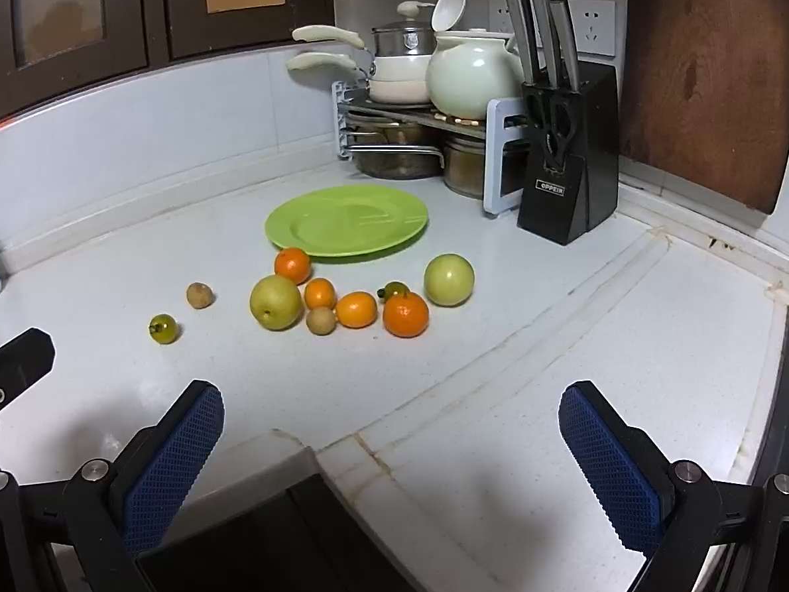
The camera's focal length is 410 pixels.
Input: A pointer held at the small brown fruit @ 199,294 should indicate the green apple. Which way in the image does it aim horizontally, left or right? Return JSON.
Output: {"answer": "right"}
Input: Loading items starting from the right side of the image, is the green apple loaded after or before the yellow pear? Return JSON.
Output: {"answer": "before"}
Input: To drop the small green fruit @ 164,327 out of the shot soonest, which way should the camera pan, right or left? Return JSON.
Output: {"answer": "right"}
Input: Suppose the small brown fruit @ 199,294 moved straight down the image without any sideways drift. Would it end up in the left half of the frame? Return JSON.
Output: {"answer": "yes"}
Input: After turning this image 90 degrees to the right, is the small green fruit @ 164,327 in the top or bottom half? Return JSON.
Output: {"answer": "top"}
